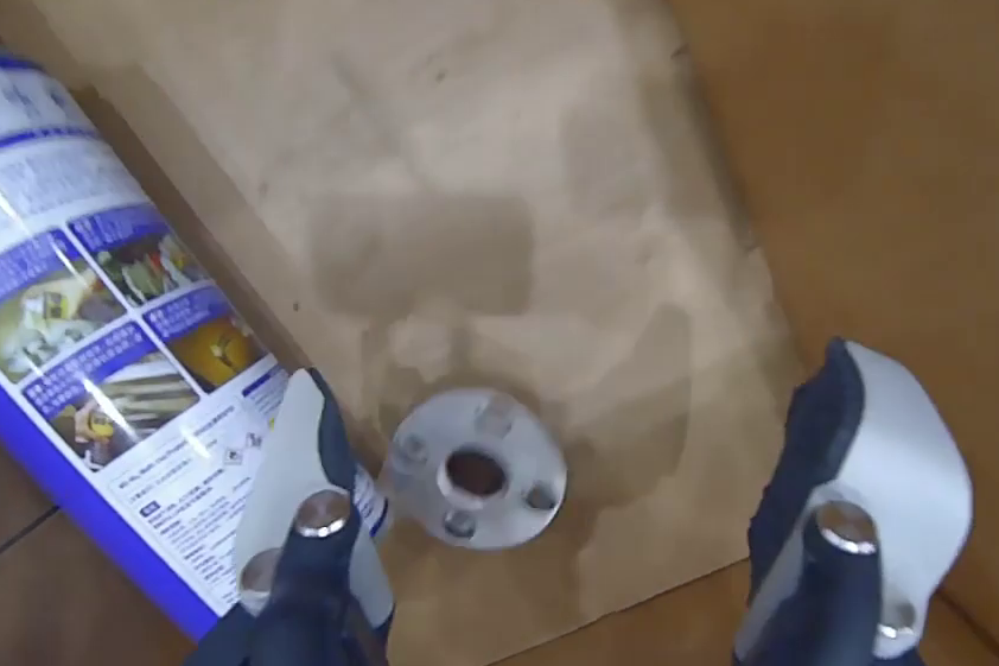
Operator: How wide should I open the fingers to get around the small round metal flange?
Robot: Best guess: 0.056 m.
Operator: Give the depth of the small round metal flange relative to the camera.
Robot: 0.185 m, roughly.
